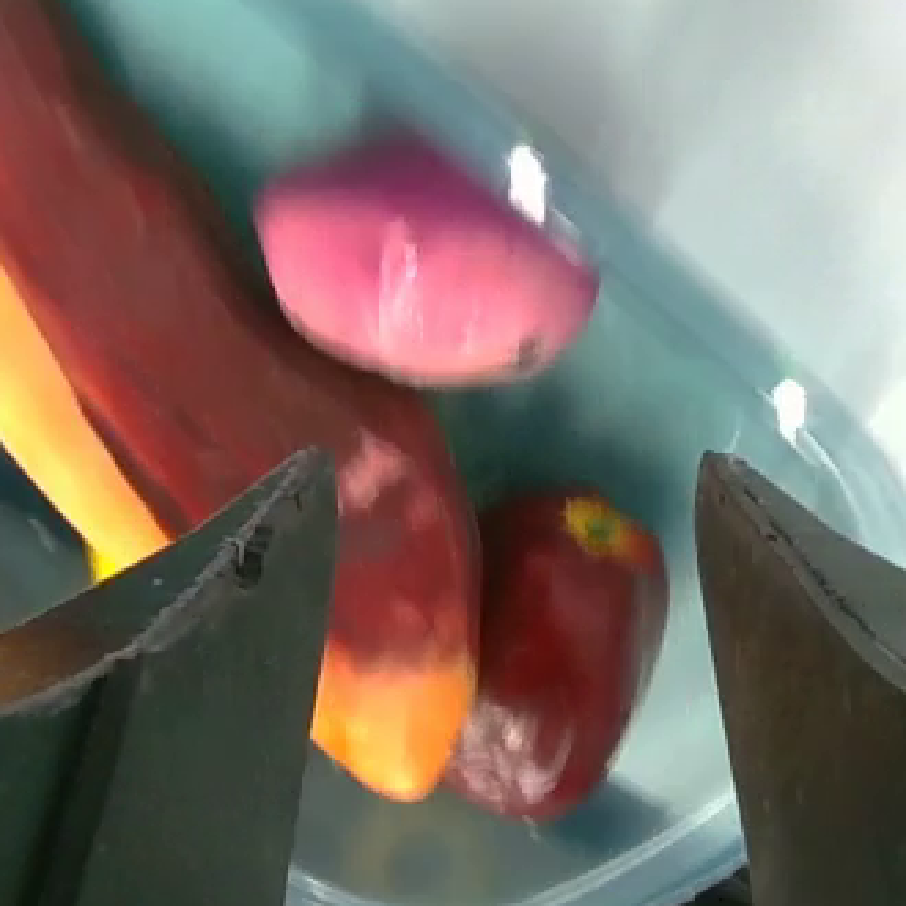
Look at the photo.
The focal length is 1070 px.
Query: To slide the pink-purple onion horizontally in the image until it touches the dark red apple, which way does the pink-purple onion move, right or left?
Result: Right
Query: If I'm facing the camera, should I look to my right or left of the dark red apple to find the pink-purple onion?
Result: Right
